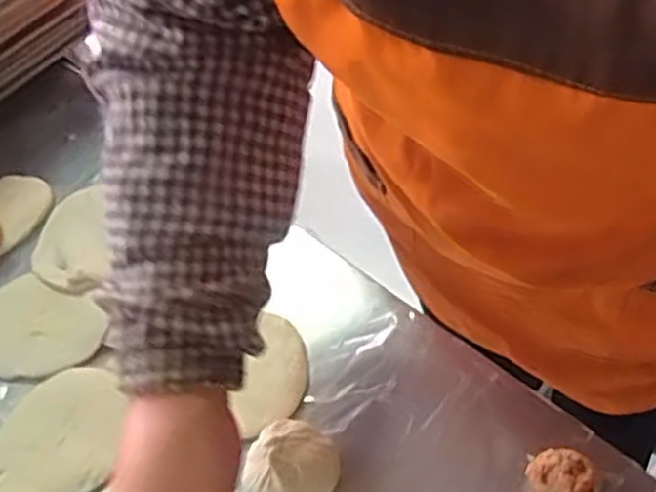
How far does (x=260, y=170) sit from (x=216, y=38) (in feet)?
0.21

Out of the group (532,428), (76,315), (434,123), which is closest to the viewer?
(434,123)

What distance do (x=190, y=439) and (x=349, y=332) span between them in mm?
193

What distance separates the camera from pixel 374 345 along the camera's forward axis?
1.674 ft

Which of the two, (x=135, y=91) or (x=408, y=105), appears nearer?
(x=408, y=105)

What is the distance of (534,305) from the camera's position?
0.56 metres

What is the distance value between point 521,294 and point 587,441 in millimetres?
137

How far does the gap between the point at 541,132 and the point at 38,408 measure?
424mm

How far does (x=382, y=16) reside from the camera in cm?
23.4

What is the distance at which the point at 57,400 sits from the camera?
0.54 meters

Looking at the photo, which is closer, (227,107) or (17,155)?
(227,107)

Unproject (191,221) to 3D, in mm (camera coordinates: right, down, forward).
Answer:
(-60, -12, 362)

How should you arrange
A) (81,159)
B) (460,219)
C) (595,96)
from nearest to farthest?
1. (595,96)
2. (460,219)
3. (81,159)

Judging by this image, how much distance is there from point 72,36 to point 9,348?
288 mm

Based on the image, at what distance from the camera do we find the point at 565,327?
0.57m

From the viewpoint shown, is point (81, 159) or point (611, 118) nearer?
point (611, 118)

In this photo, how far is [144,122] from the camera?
0.37 metres

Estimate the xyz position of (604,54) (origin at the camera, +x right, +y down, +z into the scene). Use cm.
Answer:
(8.1, -5.6, 20.9)

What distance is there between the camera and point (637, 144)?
22.9 centimetres

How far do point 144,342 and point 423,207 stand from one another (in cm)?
17.2

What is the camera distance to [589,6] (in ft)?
0.67

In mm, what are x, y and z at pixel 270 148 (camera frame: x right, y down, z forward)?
(-26, -48, 380)

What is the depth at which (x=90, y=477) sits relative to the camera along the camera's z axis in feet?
1.68
